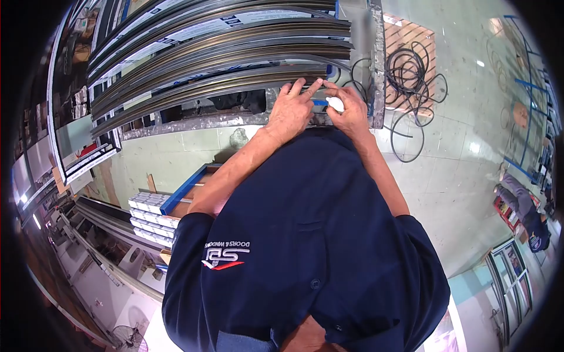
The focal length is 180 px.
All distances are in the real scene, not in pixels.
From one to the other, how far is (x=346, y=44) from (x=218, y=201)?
459 millimetres

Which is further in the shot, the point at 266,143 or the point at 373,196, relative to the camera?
the point at 266,143

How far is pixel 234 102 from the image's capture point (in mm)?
596

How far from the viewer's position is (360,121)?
368 millimetres

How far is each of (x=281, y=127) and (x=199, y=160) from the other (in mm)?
1459

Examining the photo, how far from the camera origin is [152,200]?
5.320ft

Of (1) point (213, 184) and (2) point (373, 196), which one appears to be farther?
(1) point (213, 184)

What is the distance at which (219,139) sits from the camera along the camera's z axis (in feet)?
4.68

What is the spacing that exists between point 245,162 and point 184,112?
53.2 cm

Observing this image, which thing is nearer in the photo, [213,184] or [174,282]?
[174,282]

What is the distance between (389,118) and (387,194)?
3.752 ft

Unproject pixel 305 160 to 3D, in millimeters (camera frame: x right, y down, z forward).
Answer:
(26, -27, 317)

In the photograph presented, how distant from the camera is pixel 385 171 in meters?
0.38

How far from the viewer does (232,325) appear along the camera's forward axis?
12.8 centimetres

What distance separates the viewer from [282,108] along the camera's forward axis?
1.192ft

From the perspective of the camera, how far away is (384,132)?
1.28 metres

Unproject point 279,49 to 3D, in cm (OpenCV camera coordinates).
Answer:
(-2.9, -30.5, 35.7)

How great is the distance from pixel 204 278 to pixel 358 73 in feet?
4.65

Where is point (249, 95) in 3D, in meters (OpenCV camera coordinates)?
(-0.141, -0.273, 0.561)

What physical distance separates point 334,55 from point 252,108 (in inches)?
11.07

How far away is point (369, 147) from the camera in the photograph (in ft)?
1.25
